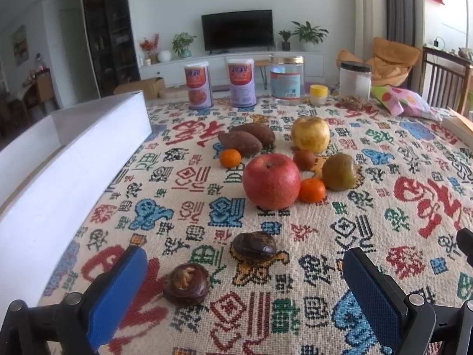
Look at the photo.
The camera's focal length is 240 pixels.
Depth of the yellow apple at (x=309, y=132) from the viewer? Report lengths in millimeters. 345
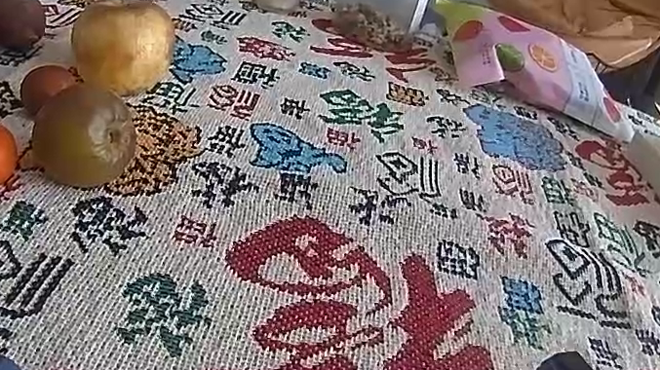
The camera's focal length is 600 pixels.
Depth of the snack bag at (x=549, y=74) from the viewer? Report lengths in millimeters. 491
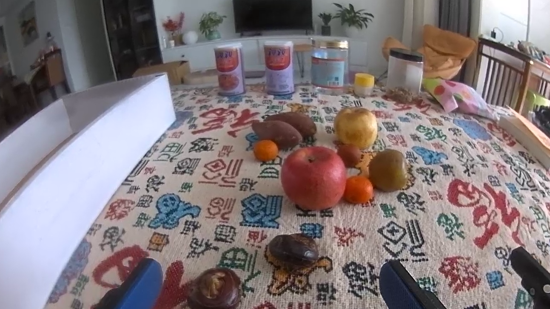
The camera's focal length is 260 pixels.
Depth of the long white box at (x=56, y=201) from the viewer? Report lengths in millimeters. 205
